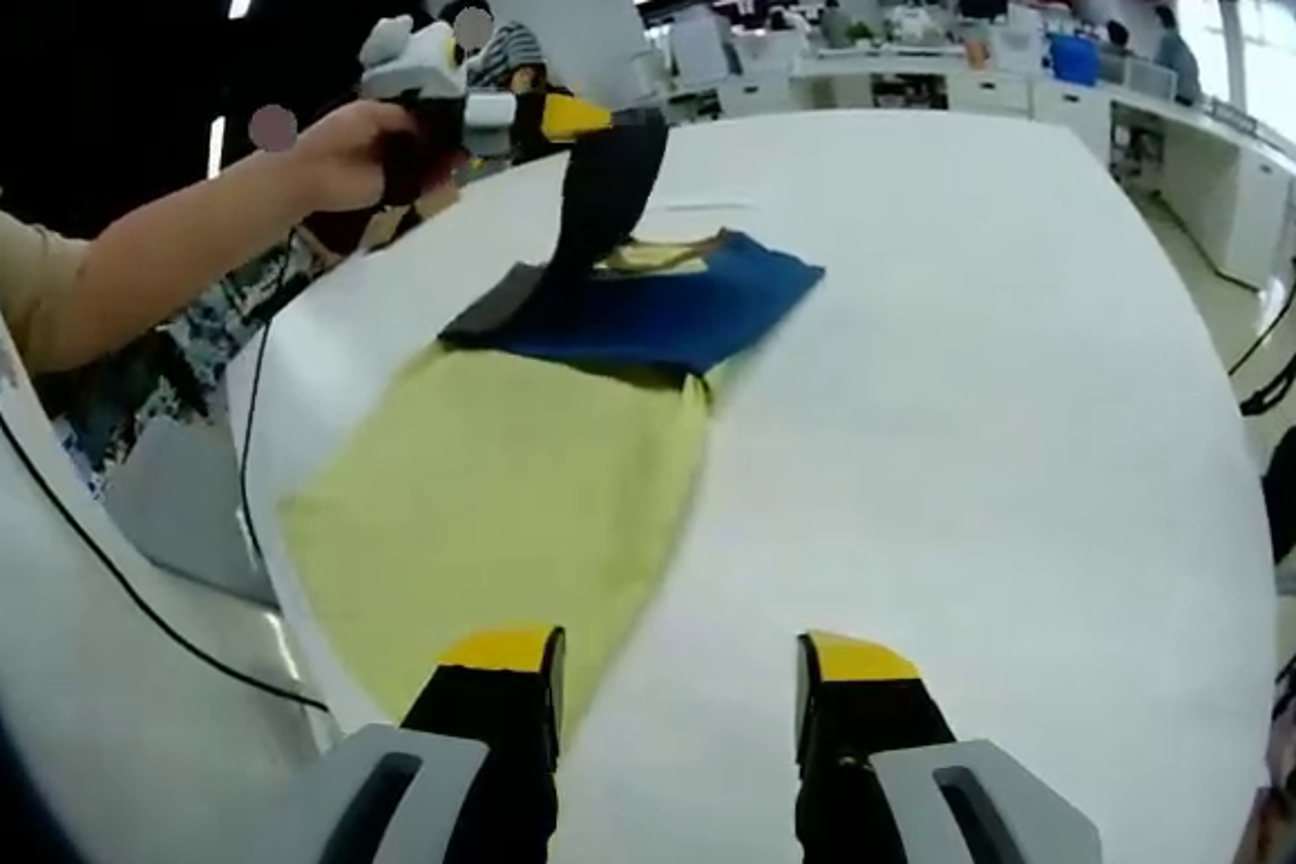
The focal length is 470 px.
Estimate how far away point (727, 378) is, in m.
0.261
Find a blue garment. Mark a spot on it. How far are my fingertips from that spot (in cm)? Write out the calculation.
Where the fingertips would meet: at (705, 598), depth ≈ 12.8 cm
Blue garment: at (687, 320), depth ≈ 31.4 cm
Forward = object depth - fingertip depth = 31.4 - 12.8 = 18.6 cm
Right of the fingertips ≈ 0.3 cm
Down from the fingertips ≈ -11.3 cm
Total distance = √(forward² + right² + down²) = √(18.6² + 0.3² + (-11.3)²) = 21.8 cm
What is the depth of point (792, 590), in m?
0.162
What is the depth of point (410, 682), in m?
0.176
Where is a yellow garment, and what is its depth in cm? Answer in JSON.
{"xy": [508, 487], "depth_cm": 24.8}
